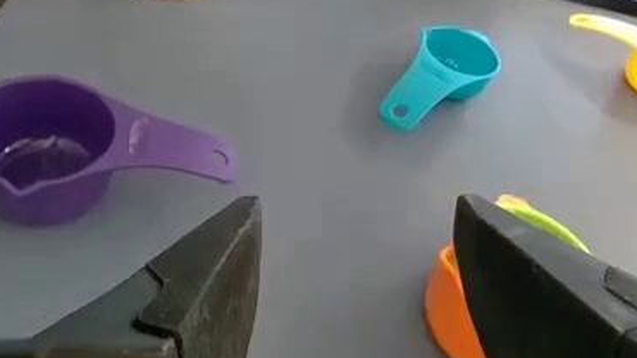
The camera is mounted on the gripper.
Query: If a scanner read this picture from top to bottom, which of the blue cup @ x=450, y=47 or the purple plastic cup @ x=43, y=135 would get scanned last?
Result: the purple plastic cup
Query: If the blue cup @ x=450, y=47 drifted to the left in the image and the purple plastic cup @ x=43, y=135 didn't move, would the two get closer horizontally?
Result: yes
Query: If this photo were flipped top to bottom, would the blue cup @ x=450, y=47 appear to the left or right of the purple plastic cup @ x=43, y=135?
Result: right
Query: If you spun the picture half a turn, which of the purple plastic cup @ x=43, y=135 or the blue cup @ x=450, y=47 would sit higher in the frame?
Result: the purple plastic cup
